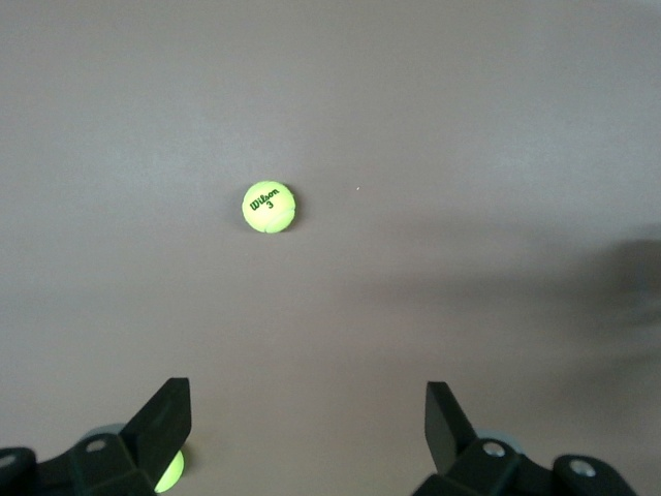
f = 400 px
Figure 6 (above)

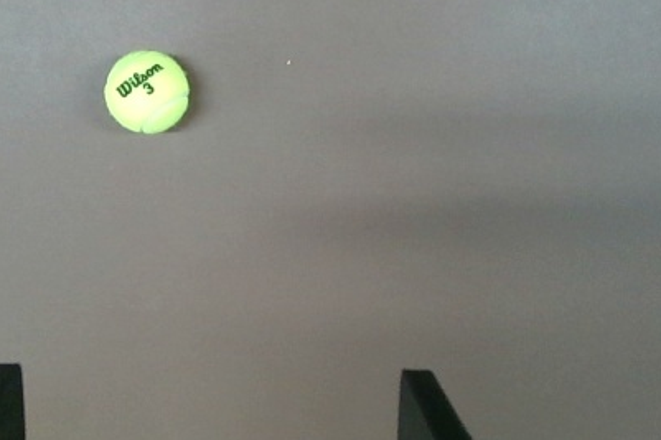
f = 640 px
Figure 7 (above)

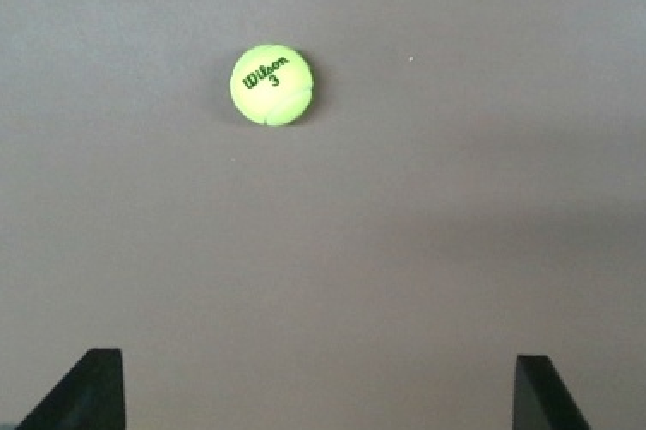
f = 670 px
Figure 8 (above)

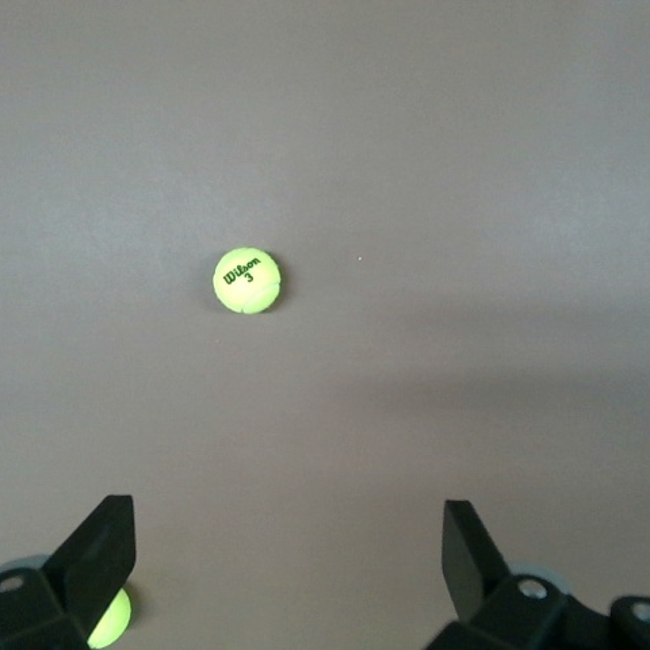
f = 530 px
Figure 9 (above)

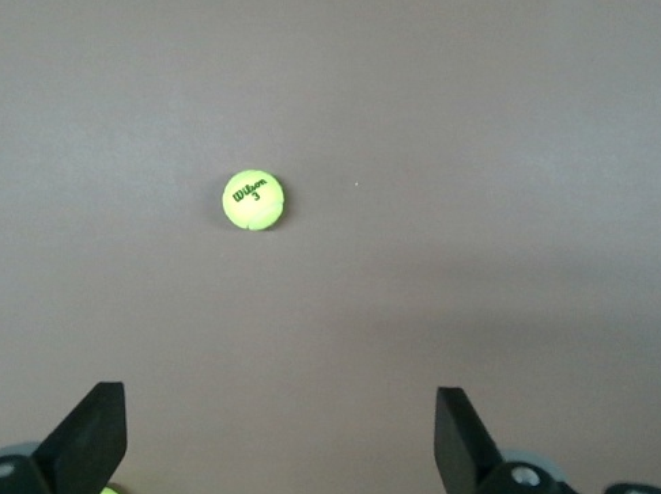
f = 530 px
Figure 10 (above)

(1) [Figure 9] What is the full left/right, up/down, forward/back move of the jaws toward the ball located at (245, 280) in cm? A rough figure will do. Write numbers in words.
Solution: Left by seven centimetres, up by eight centimetres and forward by thirty-six centimetres
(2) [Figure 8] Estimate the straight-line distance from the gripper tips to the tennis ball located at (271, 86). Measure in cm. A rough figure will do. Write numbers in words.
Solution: Thirty-nine centimetres
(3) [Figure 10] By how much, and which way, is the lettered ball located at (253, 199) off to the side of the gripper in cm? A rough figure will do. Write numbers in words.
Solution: Left by six centimetres
